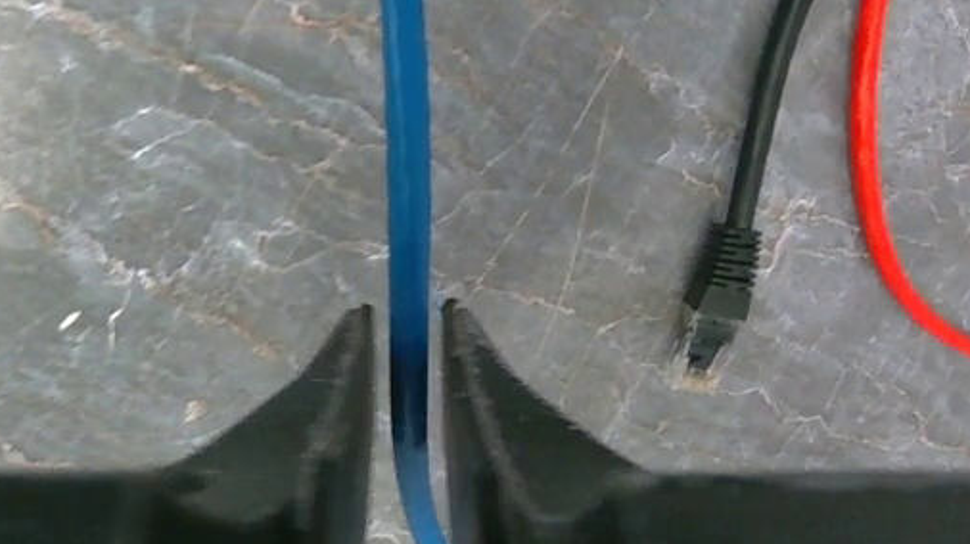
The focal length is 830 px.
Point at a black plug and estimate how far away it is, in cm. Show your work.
Pixel: (717, 295)
Opposite edges: (684, 291), (747, 307)
Apparent size = √((747 − 684)² + (307 − 291)²) = 65 px
Real size ≈ 1.5 cm
Distance from the camera = focal length × real size / apparent size = 830 × 1.5 / 65 = 19.2 cm
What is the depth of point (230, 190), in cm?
16.4
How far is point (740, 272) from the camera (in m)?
0.196
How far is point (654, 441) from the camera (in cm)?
22.4
